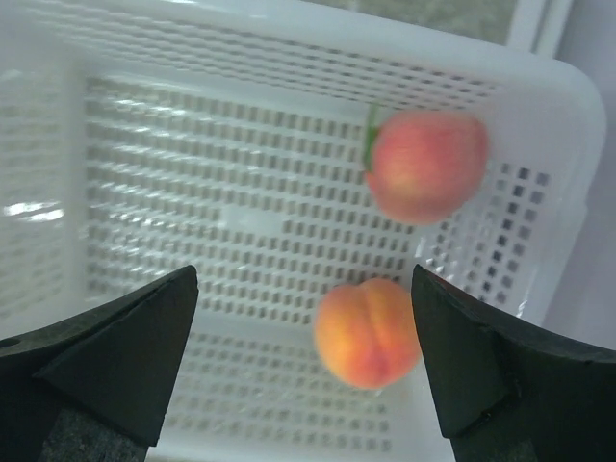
range to the orange peach seen at column 367, row 341 from gripper tips (cm) = 11.9
the white basket seen at column 176, row 134 L-R distance from jaws (cm) = left 9.7
end effector approach offset of the white basket seen at column 176, row 134 (cm) = 14.6
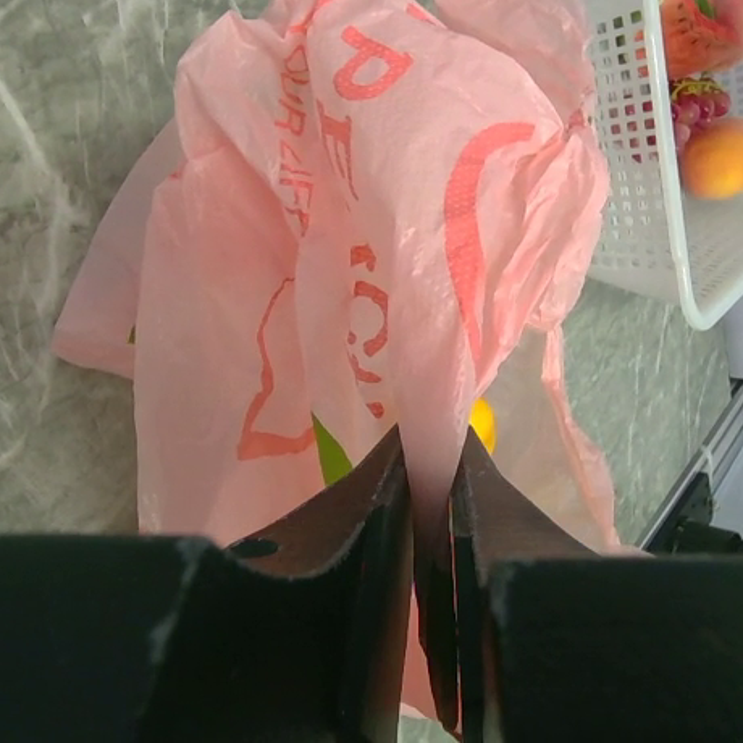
range to the white basket seen at column 675, row 249 from gripper tips (cm) = 30.7
